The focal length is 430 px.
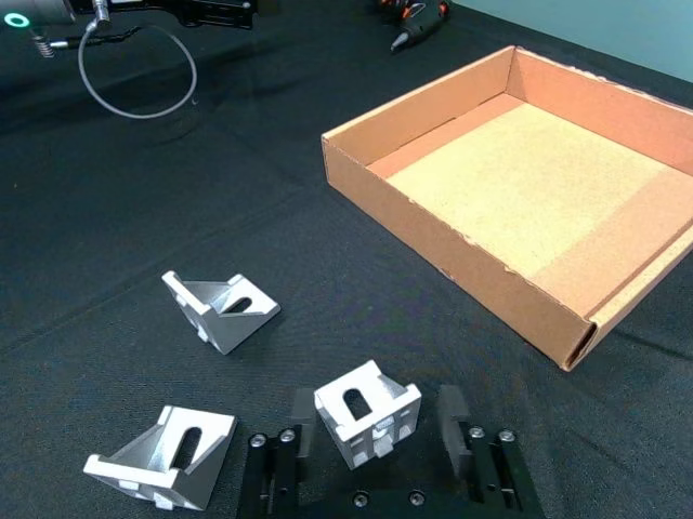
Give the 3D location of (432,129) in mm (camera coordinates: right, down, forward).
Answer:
(71, -108, 350)

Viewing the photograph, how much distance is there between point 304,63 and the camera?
447mm

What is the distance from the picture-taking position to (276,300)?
24.7 centimetres

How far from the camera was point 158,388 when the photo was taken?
0.215 meters

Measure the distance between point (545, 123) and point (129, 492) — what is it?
14.65 inches

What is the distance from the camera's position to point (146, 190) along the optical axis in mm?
320

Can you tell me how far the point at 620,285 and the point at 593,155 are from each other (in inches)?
5.01

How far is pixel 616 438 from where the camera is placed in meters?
0.187

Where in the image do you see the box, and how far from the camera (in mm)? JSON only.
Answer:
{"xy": [456, 249], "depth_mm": 230}

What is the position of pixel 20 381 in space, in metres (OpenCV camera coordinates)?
(-0.171, 0.064, 0.222)

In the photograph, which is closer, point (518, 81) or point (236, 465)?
point (236, 465)

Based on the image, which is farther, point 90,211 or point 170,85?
point 170,85

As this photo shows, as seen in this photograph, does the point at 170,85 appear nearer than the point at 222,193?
No

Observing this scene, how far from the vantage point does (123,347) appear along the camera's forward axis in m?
0.231

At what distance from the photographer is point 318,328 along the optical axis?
23.3 centimetres

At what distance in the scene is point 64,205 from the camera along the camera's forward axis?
0.313 meters

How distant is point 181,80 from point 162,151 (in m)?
0.124

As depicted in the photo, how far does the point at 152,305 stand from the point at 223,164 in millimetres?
135

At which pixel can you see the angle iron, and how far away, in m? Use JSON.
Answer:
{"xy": [368, 416], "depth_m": 0.151}
